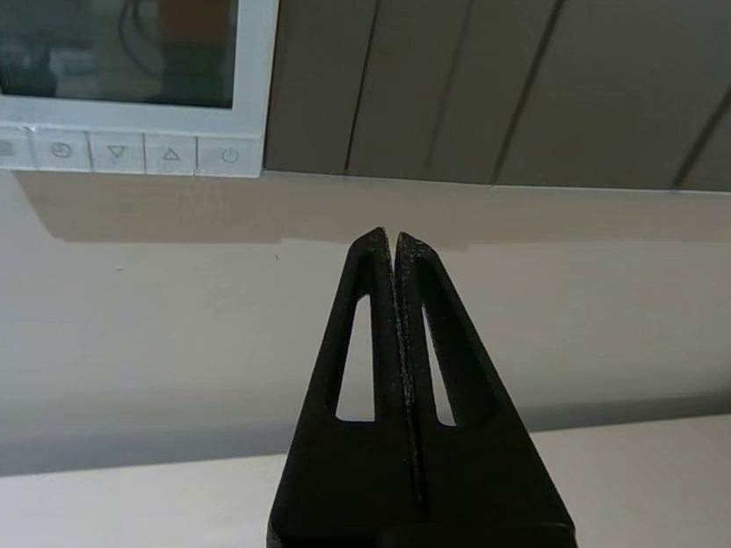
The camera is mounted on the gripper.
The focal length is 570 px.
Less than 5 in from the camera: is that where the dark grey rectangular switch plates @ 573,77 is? no
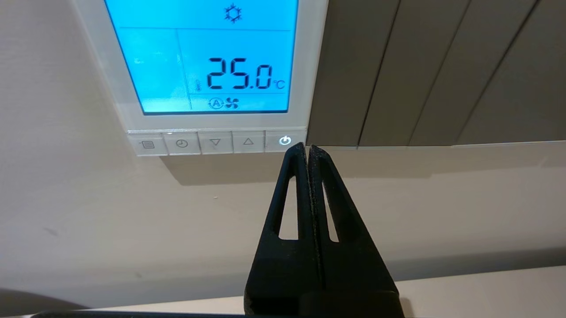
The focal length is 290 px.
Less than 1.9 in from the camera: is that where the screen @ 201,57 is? no
